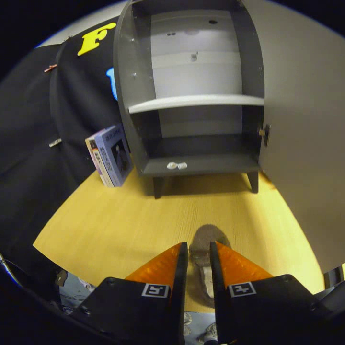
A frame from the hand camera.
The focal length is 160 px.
Q: the depth at the wooden floor at pixel (114, 226)? Give it in mm. Answer in a sentence.
A: I'd say 439 millimeters.
Q: Measure the spot at (243, 226) to the wooden floor at pixel (114, 226), straight line. Give it in mm. Tell me briefly.
A: About 377 millimeters.
Q: Tell me how far into the scene the spot at (259, 281) sits, measured from the camera. Give it in mm. Tell me briefly.
A: 53 millimeters.
Q: Are the camera and the spot at (243, 226) less than 200 millimeters apart?
A: no
Q: Which object, the spot at (172, 166) or the spot at (204, 183), has more distance to the camera? Tell me briefly.
A: Farther: the spot at (204, 183)
Q: I need to know which is nearer the camera, the spot at (158, 193) or the spot at (264, 113). Answer in a sentence.
A: That would be the spot at (264, 113).
Q: Can you tell how far the spot at (203, 110) is from the camera? Give it in mm. Answer in a sentence.
A: It's 600 millimeters away.
